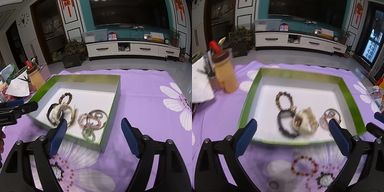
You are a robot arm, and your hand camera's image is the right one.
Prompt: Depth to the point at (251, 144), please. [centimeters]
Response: About 18.0cm.

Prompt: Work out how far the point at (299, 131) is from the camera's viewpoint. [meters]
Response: About 0.187m from the camera.

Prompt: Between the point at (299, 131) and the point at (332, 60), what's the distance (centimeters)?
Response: 189.9cm

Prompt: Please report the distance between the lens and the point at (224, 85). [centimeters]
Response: I'd say 24.1cm.

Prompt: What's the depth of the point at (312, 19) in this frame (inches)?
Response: I'd estimate 52.2in.

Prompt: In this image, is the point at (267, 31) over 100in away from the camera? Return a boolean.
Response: False

